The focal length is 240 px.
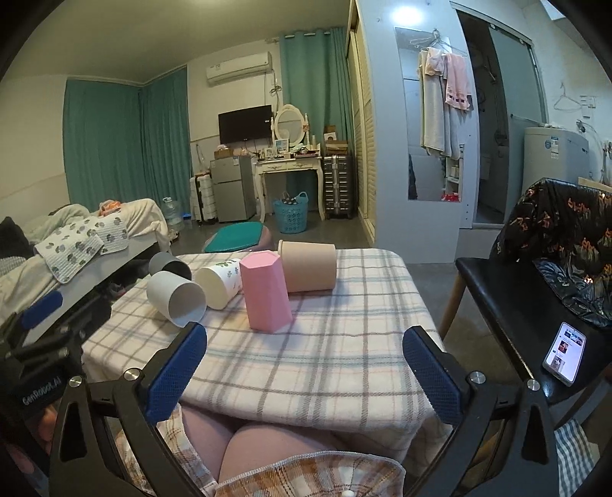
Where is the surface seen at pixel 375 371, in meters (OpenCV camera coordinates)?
(0.075, 0.123, 0.226)

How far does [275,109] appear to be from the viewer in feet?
8.201

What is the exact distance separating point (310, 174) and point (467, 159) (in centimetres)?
177.6

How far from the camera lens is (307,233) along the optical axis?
7.319ft

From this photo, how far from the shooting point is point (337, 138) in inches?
100.33

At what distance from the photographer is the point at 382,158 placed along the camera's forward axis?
4.074 feet

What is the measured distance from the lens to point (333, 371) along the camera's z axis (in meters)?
0.233

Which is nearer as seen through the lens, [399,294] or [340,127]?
[399,294]

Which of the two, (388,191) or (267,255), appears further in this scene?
(388,191)

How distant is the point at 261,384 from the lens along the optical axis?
221 millimetres

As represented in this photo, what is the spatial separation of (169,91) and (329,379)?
13.328 feet

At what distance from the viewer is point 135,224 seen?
4.378 feet

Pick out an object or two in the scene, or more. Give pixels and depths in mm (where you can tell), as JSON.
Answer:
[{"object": "tan cup", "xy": [308, 268], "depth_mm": 347}, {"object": "black chair", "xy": [509, 306]}, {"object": "white cup", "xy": [176, 300]}, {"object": "grey cup", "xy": [168, 266], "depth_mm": 376}, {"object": "cream leaf-print cup", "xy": [220, 281], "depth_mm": 330}, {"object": "pink hexagonal cup", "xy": [264, 294], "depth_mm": 284}]

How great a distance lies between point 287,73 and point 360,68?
4.103 ft

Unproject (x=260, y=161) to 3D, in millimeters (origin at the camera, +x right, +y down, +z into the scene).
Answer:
(-507, -1066, 2442)

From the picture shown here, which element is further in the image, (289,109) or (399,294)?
(289,109)

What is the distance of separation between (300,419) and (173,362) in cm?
16.4

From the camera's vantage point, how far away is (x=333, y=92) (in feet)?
7.611
